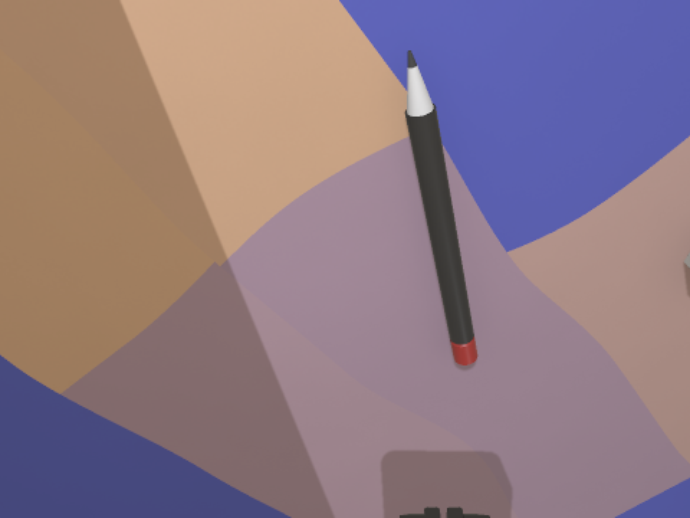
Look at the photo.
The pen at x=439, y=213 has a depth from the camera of 17.1 centimeters.
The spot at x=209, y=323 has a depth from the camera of 18.7 centimeters.
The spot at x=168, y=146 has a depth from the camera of 15.6 centimeters.
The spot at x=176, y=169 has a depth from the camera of 16.0 centimeters.
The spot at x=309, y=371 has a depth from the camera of 20.4 centimeters.
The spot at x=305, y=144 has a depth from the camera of 16.2 centimeters.
